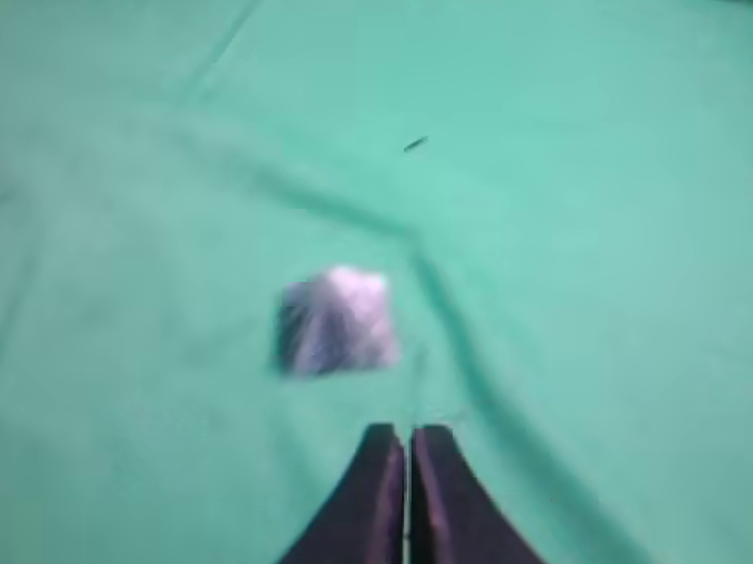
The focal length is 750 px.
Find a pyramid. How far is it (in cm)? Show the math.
Location: (336, 322)
Edges: (276, 327), (391, 313)
Span in the image = sqrt((391 - 276)^2 + (327 - 313)^2) = 116 px
Physical span: about 6.6 cm
Depth = focal length * physical span / span in the image = 750 * 6.6 / 116 = 42.7 cm
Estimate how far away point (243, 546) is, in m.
0.352
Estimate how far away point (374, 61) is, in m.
0.583
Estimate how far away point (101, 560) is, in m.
0.346
